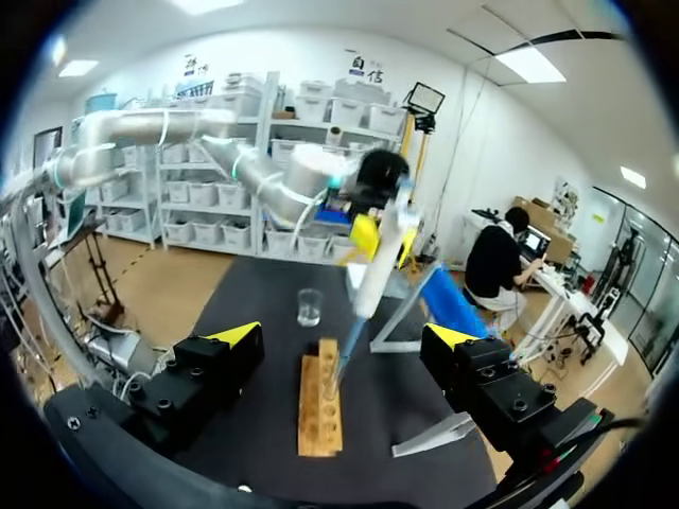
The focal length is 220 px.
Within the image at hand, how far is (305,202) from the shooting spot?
1.384 ft

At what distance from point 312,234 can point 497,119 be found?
2.79 meters

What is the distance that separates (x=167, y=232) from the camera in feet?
6.42

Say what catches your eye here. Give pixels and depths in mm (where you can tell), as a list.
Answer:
- beaker [309, 308]
- pipette [381, 260]: 204 mm
- rack [316, 415]

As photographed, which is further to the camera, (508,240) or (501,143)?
(501,143)

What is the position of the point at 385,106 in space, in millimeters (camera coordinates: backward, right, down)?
(-1547, 340, -1152)

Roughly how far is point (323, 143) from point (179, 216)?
183.2 centimetres

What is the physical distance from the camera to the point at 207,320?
507mm

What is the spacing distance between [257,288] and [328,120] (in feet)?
5.71

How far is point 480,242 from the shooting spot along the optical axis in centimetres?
143.1

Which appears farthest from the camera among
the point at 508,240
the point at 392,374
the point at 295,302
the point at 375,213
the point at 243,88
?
the point at 243,88

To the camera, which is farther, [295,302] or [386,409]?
[295,302]

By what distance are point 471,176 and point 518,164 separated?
941 millimetres

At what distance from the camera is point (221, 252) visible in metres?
2.15

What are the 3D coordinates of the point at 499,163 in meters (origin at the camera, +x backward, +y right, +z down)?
(-2.336, 2.094, -1.132)

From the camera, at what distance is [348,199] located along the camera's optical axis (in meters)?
0.28

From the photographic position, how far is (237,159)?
48.5 cm

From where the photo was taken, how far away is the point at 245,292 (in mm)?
651
